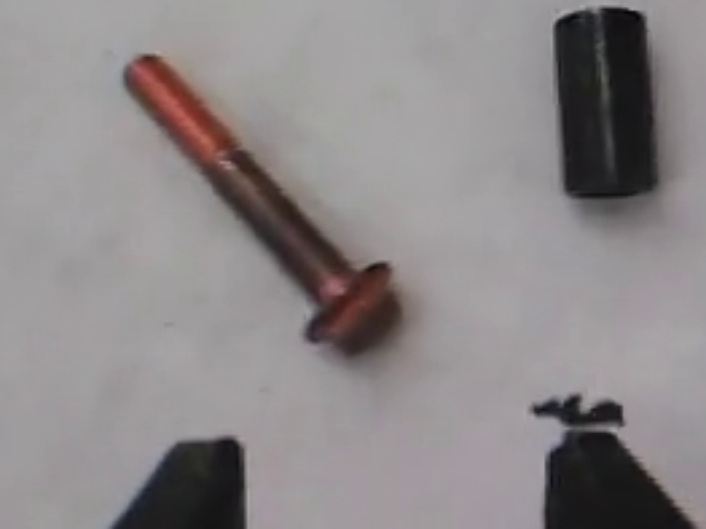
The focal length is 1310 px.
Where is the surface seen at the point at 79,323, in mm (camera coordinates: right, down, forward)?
(-52, 11, 252)

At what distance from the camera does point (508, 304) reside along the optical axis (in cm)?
24.8

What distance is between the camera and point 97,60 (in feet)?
0.840

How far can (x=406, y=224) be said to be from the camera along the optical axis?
0.820 feet

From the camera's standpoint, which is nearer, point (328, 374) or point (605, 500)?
point (605, 500)

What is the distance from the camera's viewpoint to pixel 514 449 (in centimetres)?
24.6

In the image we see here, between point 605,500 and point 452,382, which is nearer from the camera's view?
point 605,500

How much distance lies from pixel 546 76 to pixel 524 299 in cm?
4.3

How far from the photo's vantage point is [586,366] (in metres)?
0.246

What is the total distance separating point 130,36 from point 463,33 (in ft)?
0.214

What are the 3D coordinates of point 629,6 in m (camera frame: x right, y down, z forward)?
(0.054, -0.050, 0.251)

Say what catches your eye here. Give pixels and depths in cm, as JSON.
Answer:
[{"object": "black sleeve", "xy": [605, 103], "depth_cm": 23.7}, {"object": "copper-coloured bolt", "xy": [259, 210], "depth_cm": 24.1}]

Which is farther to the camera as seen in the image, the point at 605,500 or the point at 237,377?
the point at 237,377

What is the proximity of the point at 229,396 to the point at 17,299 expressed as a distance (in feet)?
0.146

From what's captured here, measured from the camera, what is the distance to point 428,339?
0.248m

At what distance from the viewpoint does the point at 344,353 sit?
249 millimetres

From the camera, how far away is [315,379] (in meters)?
0.249
